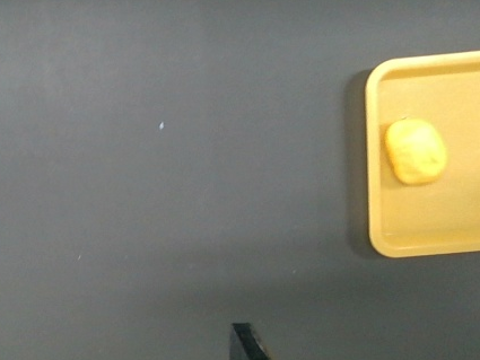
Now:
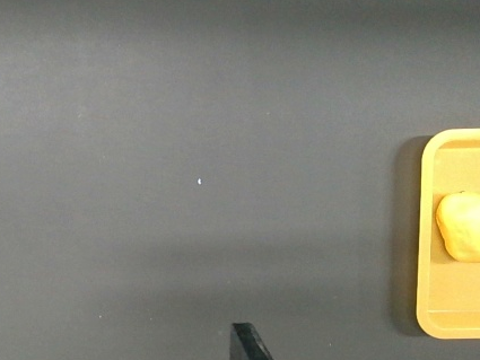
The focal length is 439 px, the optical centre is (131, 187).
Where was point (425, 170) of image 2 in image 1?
[369, 103]
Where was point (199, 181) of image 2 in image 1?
[162, 125]
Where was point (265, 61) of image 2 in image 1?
[216, 9]
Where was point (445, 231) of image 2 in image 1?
[392, 157]
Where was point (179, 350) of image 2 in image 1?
[153, 284]
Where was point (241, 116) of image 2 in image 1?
[196, 62]
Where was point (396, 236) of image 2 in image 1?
[349, 166]
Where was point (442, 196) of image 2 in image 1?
[387, 125]
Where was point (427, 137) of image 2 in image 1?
[369, 70]
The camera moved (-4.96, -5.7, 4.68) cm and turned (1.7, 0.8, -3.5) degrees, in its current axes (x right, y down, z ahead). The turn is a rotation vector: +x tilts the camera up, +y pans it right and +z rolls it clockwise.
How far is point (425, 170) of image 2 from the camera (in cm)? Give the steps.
In image 1: (369, 103)
Lens distortion: small
With the camera's turn undone = (369, 103) rotated by (-1.7, -0.8, 3.5) degrees = (364, 131)
Shift in x = 364 - 425 = -61 px
Pixels from centre = 364 - 131 = 233 px
Depth = (focal length * move right - pixels from centre * move ahead) / shift = (439 * (-4.96) - 233 * 4.68) / (-61) = (-2177.44 - 1090.44) / (-61) = -3267.88 / (-61) = 53.6 cm
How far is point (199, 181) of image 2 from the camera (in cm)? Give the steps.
In image 1: (162, 125)
Lens distortion: small
With the camera's turn undone = (162, 125) rotated by (-1.7, -0.8, 3.5) degrees = (159, 140)
Shift in y = 140 - 181 = -41 px
Pixels from centre = 140 - 187 = -47 px
Depth = (focal length * move down - pixels from centre * move ahead) / shift = (439 * (-5.7) - (-47) * 4.68) / (-41) = (-2502.3 - (-219.96)) / (-41) = -2282.34 / (-41) = 55.7 cm
